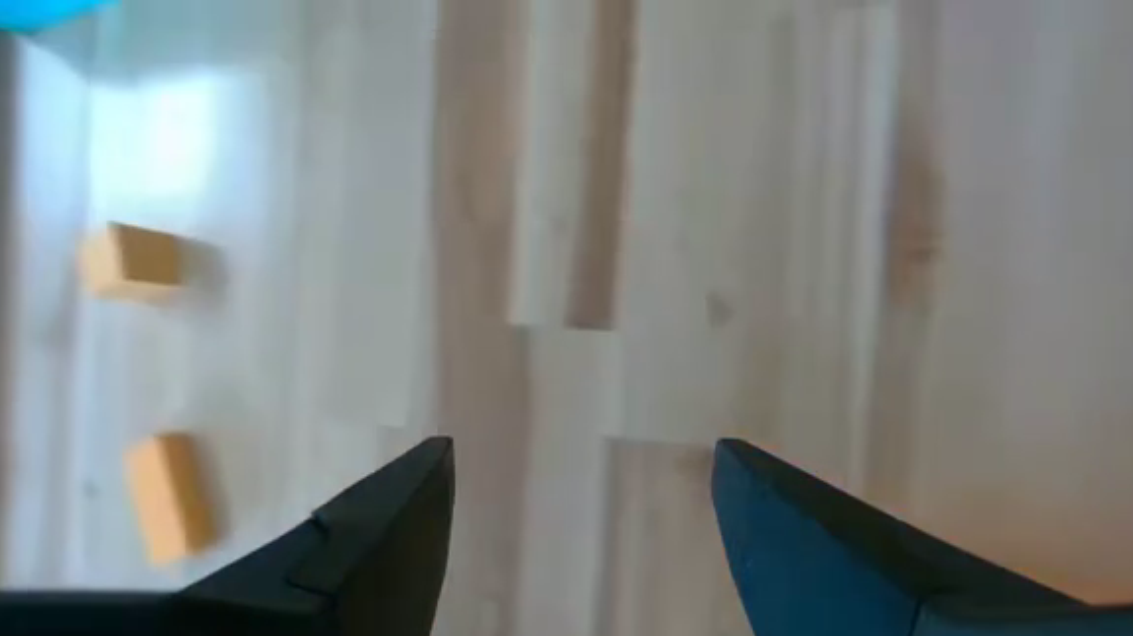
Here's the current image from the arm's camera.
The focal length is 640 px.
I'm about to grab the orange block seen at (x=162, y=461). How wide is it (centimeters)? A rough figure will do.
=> For the orange block seen at (x=162, y=461), the width is 3 centimetres.
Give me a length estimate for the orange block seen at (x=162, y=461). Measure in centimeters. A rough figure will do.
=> End to end, the orange block seen at (x=162, y=461) spans about 6 centimetres.
